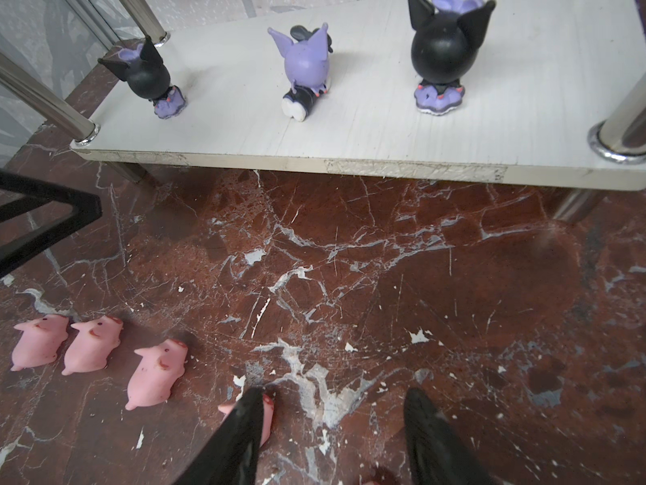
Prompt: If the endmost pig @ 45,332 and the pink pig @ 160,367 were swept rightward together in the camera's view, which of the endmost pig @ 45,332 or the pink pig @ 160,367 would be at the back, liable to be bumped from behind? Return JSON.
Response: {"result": "the endmost pig"}

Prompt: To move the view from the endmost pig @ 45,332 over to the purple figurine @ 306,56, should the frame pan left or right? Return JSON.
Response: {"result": "right"}

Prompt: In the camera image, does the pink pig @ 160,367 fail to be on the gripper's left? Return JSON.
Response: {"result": "no"}

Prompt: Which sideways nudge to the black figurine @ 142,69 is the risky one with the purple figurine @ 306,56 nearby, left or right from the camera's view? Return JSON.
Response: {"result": "right"}

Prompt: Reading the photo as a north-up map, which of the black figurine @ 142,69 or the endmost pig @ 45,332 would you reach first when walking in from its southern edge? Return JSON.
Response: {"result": "the endmost pig"}

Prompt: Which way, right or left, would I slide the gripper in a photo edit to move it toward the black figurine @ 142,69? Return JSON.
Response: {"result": "left"}

